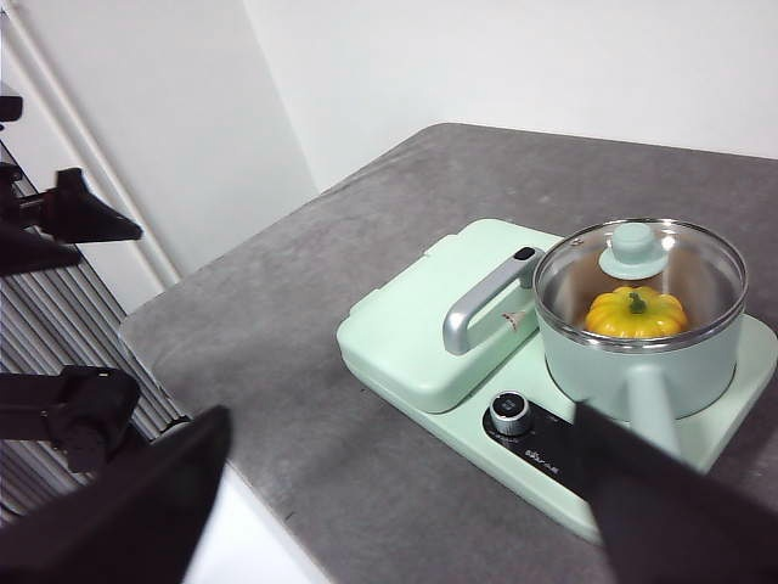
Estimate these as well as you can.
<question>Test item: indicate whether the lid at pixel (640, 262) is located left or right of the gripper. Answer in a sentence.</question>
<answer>To bring the tool in line with the lid at pixel (640, 262), nudge it right.</answer>
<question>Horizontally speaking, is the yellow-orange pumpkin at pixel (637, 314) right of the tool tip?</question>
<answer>yes</answer>
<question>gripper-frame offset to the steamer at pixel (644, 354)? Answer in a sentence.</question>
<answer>You'd move 17.7 centimeters to the right, 11.4 centimeters down and 24.8 centimeters forward.</answer>
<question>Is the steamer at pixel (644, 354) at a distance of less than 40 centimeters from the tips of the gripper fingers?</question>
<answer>yes</answer>
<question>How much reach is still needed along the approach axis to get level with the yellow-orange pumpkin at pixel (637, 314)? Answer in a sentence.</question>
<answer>The remaining forward travel before the fingers are even with the yellow-orange pumpkin at pixel (637, 314) is 31.6 centimeters.</answer>
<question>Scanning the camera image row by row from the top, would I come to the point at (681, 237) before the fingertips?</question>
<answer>Yes.</answer>
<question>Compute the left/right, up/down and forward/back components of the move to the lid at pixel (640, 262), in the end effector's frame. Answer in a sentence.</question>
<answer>Move 18.6 centimeters to the right, 6.1 centimeters down and 29.9 centimeters forward.</answer>
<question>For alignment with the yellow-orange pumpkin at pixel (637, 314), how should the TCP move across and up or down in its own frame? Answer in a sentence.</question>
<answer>It's 19.9 centimeters to the right and 11.3 centimeters down in the gripper's frame.</answer>
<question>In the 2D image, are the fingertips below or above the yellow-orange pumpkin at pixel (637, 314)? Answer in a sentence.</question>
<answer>In the 2D image, the fingertips are below the yellow-orange pumpkin at pixel (637, 314).</answer>
